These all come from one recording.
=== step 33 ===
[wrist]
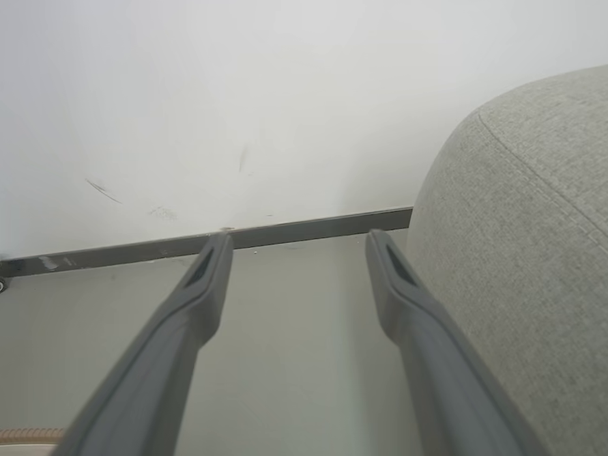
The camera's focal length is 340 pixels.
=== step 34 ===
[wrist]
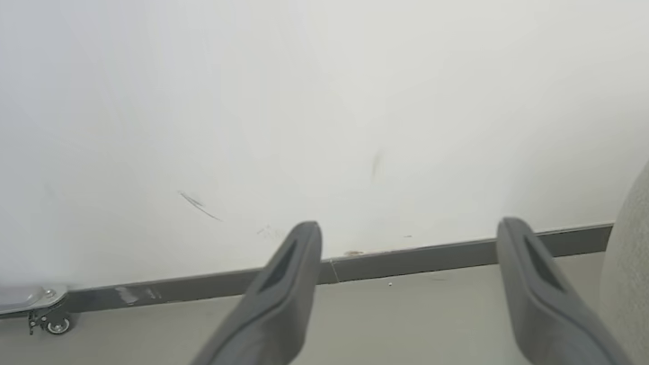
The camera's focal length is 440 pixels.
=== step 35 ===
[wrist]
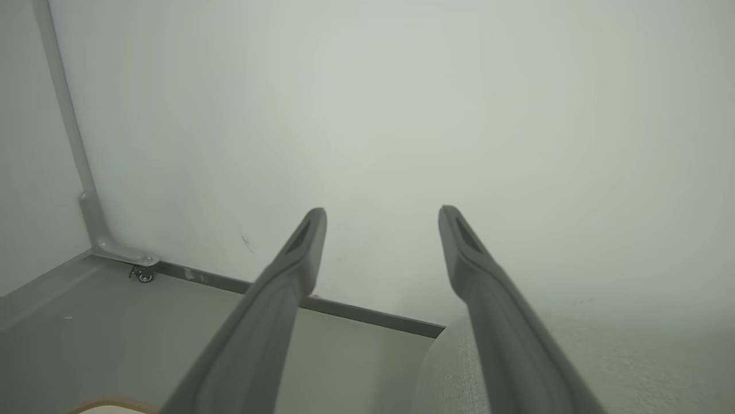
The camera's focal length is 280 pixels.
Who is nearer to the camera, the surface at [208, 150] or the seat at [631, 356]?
the seat at [631, 356]

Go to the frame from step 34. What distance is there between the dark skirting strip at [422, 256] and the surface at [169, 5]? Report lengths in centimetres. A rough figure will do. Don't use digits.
forty-five centimetres

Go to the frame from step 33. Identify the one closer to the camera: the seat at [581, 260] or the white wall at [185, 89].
the seat

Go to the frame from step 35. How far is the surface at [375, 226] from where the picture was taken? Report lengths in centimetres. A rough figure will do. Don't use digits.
sixty-nine centimetres

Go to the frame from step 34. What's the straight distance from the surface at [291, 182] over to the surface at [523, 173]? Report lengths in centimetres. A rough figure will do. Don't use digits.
thirty-one centimetres

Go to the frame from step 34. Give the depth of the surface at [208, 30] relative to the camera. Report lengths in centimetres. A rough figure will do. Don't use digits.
fifty-six centimetres

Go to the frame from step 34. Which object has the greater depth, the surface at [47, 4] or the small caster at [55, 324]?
the small caster at [55, 324]

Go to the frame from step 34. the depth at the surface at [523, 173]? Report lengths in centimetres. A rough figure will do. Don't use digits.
fifty-seven centimetres

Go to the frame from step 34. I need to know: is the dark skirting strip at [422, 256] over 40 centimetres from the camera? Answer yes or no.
yes

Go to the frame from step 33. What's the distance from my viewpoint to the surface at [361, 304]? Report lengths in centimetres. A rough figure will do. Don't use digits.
fifty-seven centimetres

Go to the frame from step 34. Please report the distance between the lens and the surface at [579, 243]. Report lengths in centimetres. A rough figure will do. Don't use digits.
sixty-one centimetres

